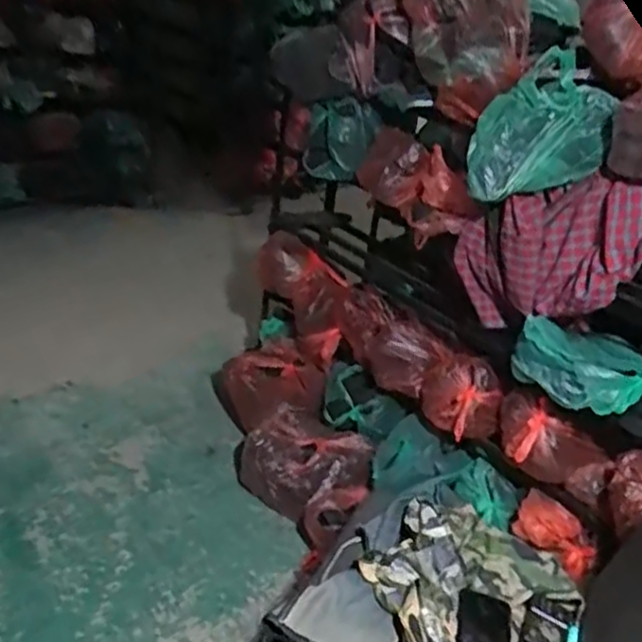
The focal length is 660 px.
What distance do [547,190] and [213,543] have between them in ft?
3.709

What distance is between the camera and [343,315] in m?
1.876

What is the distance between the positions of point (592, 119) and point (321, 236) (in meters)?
1.084

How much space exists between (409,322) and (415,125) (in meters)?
0.504

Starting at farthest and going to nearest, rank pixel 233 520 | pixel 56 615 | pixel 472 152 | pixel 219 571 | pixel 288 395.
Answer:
pixel 288 395
pixel 233 520
pixel 219 571
pixel 56 615
pixel 472 152

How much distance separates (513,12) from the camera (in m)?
1.258

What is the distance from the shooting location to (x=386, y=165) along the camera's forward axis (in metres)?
1.537

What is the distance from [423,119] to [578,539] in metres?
0.974

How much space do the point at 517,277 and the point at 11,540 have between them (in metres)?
1.284

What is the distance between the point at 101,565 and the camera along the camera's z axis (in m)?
1.506

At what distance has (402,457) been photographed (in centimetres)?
165.9

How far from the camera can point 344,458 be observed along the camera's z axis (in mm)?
1699

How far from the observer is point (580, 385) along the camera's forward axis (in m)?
1.289

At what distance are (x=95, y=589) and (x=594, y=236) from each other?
1.266 meters

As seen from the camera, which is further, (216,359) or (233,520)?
(216,359)

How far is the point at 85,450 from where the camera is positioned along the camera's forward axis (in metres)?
1.918

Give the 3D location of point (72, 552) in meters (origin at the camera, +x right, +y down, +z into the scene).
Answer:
(-0.576, 0.536, 1.535)

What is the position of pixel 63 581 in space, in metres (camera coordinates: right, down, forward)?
(-0.568, 0.574, 1.464)

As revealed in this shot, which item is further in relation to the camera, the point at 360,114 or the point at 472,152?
the point at 360,114

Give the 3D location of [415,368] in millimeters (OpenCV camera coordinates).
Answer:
(237, 119, 1663)

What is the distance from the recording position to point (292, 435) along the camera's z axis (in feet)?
5.695

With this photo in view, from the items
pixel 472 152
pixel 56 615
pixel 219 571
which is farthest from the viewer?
pixel 219 571
